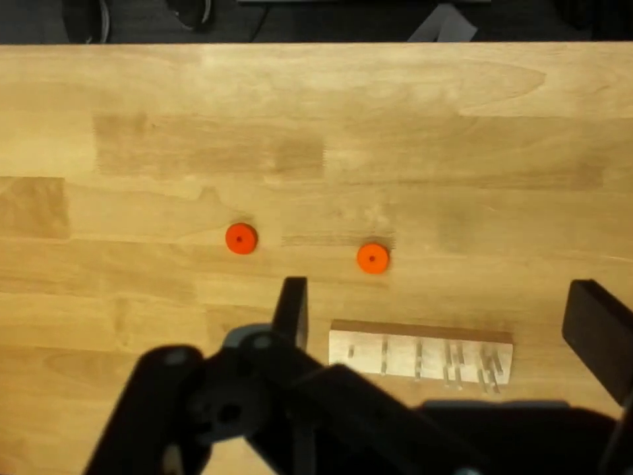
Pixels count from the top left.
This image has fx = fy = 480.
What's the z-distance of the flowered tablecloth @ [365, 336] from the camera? I can't see the flowered tablecloth here.
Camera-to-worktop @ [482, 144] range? I'd say 505 mm.
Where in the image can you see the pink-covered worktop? I can't find the pink-covered worktop in this picture.
